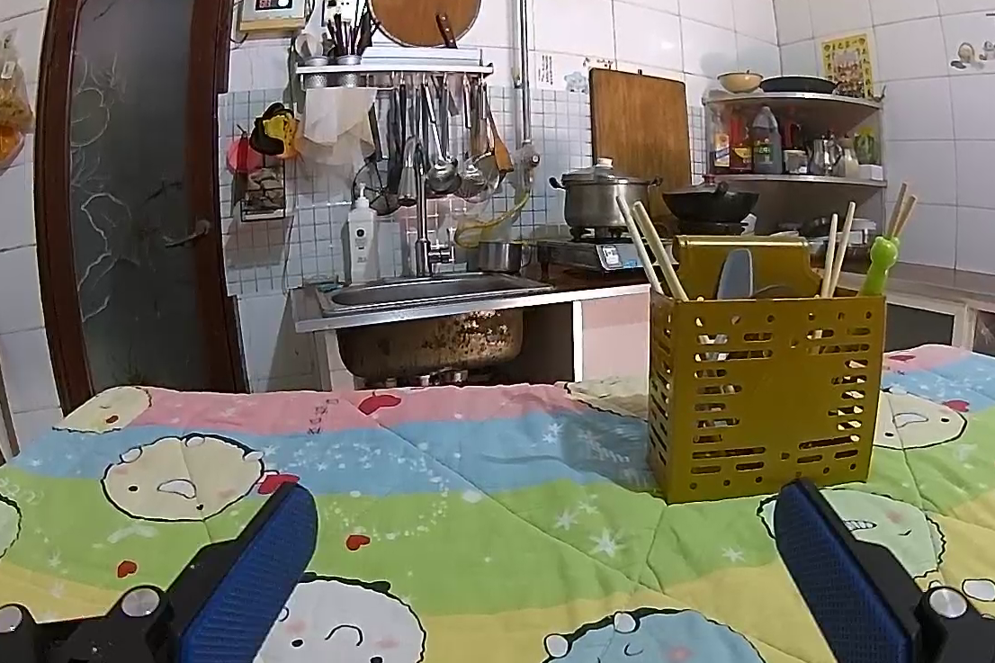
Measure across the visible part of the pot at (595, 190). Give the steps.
True size ≈ 25.3 cm
Edges: (564, 212), (648, 179)
Size in pixels = √((648 − 564)² + (212 − 179)²) = 90 px
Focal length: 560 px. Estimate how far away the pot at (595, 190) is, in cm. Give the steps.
Depth = focal length × true size / size in pixels = 560 × 25.3 / 90 = 157.4 cm
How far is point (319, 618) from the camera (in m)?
0.224
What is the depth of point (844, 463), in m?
0.334
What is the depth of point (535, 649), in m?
0.213
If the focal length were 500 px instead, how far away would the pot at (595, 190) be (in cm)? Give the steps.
Depth = focal length × true size / size in pixels = 500 × 25.3 / 90 = 140.6 cm
